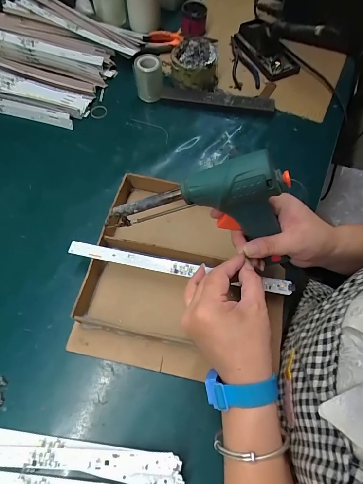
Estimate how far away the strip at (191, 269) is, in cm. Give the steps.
Opposite edges: (68, 248), (294, 289)
Actual size across the line of sight ≈ 29.3 cm
Apparent size = sqrt((294 - 68)^2 + (289 - 248)^2) = 230 px
Focal length ≈ 300 px
Distance = focal length * actual size / apparent size = 300 * 29.3 / 230 = 38.2 cm
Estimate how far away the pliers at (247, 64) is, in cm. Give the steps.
Opposite edges: (234, 35), (238, 89)
Actual size across the line of sight ≈ 11.0 cm
Apparent size = sqrt((238 - 234)^2 + (89 - 35)^2) = 54 px
Distance = focal length * actual size / apparent size = 300 * 11.0 / 54 = 61.1 cm
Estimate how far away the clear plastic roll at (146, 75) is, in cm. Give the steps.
Opposite edges: (145, 54), (152, 102)
Actual size across the line of sight ≈ 8.9 cm
Apparent size = sqrt((152 - 145)^2 + (102 - 54)^2) = 49 px
Distance = focal length * actual size / apparent size = 300 * 8.9 / 49 = 54.5 cm
